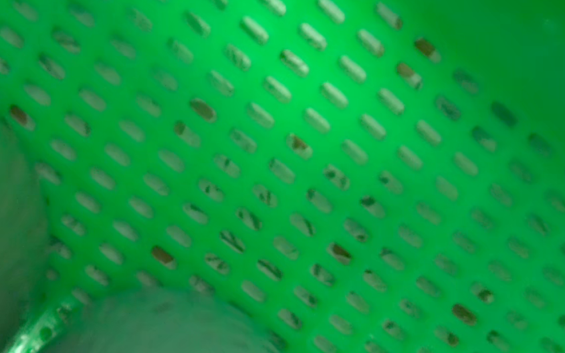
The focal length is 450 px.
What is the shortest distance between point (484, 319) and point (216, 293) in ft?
0.229

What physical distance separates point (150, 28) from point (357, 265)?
2.94 inches

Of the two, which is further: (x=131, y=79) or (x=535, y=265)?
(x=535, y=265)

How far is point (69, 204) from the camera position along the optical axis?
103 millimetres

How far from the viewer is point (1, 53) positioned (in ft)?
0.322

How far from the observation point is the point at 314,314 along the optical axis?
0.393 ft

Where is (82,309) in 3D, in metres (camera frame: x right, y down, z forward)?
(-0.050, 0.031, 0.102)

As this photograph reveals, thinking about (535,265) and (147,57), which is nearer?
(147,57)

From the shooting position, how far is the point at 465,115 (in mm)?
127

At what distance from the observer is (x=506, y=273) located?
0.435 feet

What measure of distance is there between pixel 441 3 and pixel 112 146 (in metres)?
0.081

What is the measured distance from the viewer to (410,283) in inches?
4.97

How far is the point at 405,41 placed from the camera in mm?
123

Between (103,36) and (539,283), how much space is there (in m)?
0.124

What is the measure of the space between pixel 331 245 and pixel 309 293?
0.041 ft

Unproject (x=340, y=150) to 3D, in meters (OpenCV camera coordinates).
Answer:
(0.012, -0.005, 0.120)

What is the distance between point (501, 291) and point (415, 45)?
0.203 ft

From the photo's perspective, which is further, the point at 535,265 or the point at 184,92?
the point at 535,265

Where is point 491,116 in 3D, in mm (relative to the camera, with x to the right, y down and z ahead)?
(46, -12, 129)

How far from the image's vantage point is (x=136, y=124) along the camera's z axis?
10.7 cm

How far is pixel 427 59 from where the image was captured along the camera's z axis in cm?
12.4
